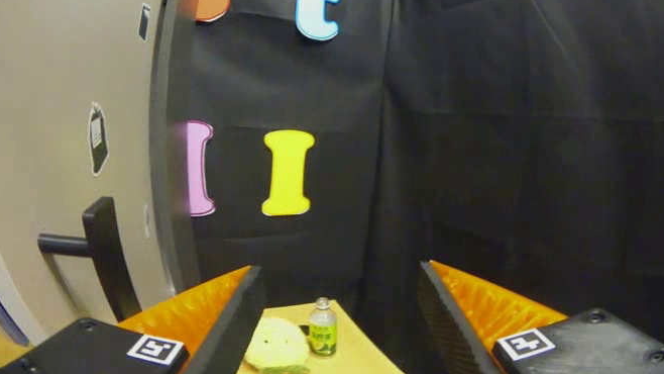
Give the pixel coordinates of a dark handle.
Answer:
(99,248)

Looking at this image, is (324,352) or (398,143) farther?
(398,143)

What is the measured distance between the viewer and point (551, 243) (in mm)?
633

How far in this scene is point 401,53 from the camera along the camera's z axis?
1.075 metres

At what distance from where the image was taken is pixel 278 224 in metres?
1.133

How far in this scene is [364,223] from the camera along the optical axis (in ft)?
4.247

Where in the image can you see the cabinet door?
(64, 86)

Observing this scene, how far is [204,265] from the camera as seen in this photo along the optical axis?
1054mm

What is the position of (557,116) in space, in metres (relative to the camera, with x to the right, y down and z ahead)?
(0.500, -0.155, 0.595)

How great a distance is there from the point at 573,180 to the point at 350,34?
897 millimetres

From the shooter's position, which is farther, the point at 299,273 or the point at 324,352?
the point at 299,273

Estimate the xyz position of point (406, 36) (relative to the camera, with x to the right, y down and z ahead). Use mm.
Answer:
(266, -604, 1042)

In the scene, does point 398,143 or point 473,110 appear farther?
point 398,143

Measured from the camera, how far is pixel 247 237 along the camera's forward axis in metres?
1.094

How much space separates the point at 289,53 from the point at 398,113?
452mm

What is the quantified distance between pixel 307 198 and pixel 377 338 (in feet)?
2.638

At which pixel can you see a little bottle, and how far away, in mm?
(323, 326), 669 mm

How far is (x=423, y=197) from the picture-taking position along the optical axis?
3.421ft

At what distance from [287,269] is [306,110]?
0.664 meters

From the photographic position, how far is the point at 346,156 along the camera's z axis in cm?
117.7
